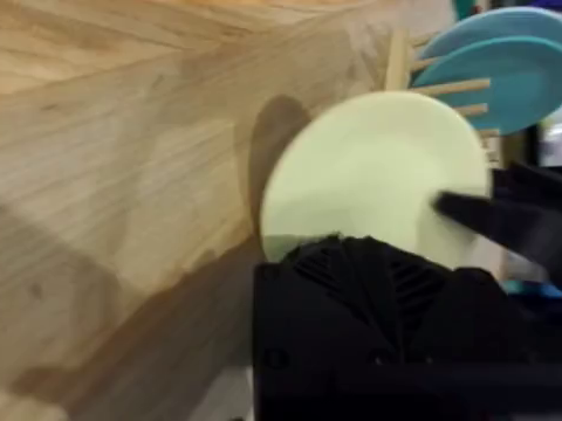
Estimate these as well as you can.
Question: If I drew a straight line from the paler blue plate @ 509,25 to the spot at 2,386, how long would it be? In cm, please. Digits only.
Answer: 35.1

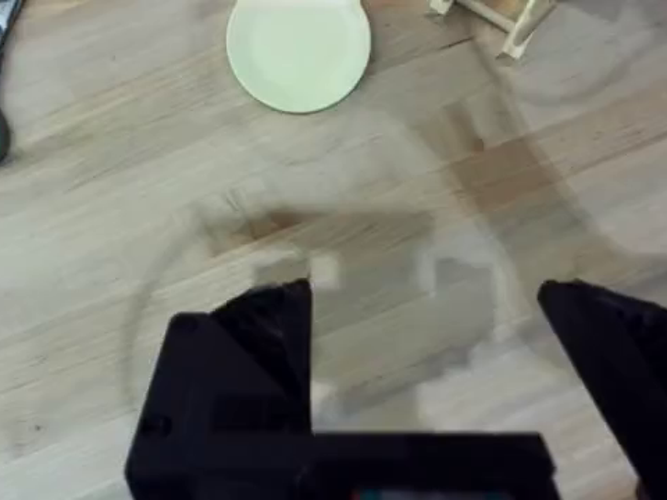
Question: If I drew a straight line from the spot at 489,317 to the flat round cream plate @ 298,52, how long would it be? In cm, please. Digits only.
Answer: 26.4

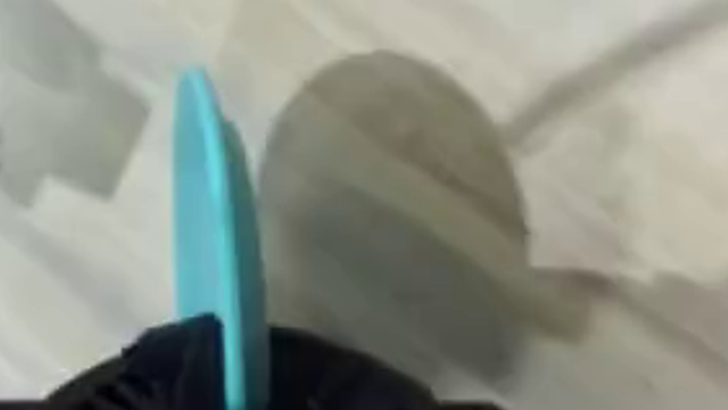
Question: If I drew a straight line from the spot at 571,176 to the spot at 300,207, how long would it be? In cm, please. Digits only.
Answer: 8.1

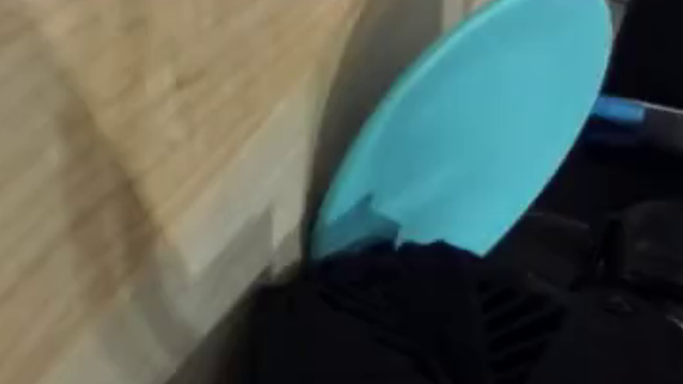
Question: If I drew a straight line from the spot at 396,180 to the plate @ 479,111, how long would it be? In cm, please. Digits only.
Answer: 2.9

